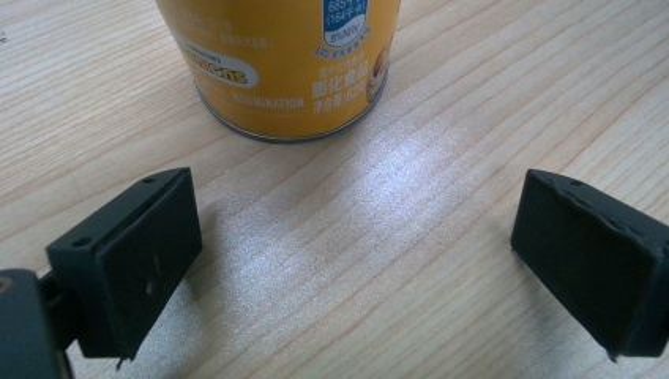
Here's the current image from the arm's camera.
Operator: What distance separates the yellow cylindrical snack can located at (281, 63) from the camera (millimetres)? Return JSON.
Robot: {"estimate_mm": 81}
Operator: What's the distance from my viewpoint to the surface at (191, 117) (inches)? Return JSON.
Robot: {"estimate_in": 4.5}
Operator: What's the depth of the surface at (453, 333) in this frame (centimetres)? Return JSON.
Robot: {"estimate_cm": 9.0}
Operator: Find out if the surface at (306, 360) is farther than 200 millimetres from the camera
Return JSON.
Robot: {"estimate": false}
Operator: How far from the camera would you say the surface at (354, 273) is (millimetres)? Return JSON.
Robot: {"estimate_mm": 96}
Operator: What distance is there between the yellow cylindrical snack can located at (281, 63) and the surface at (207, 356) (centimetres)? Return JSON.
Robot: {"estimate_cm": 7.5}
